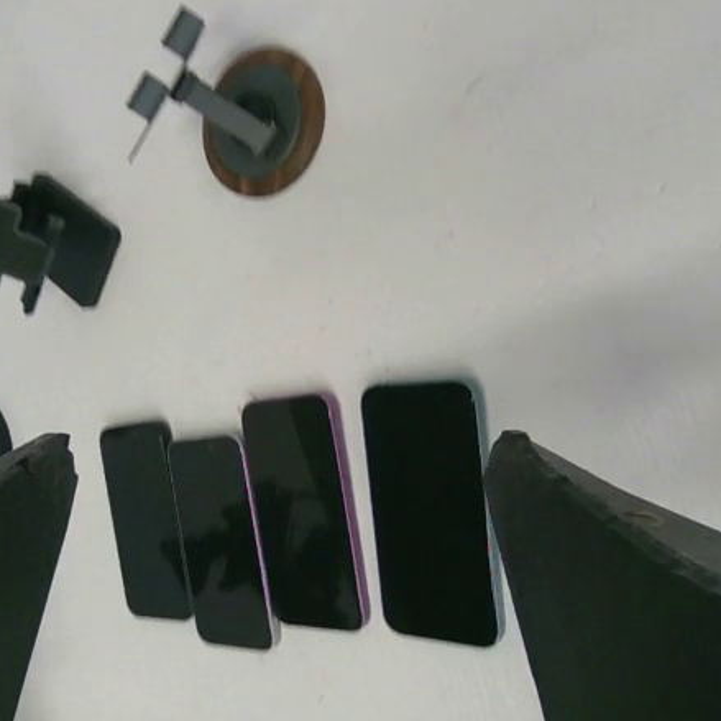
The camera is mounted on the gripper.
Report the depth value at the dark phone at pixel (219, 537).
494 mm from the camera.
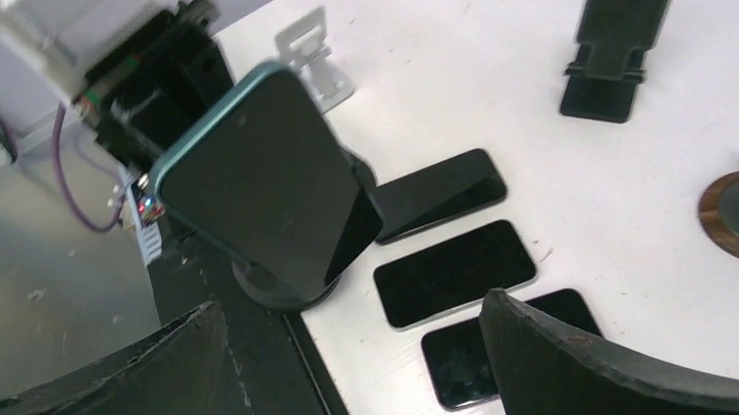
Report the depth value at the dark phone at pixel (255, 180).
193 mm from the camera.
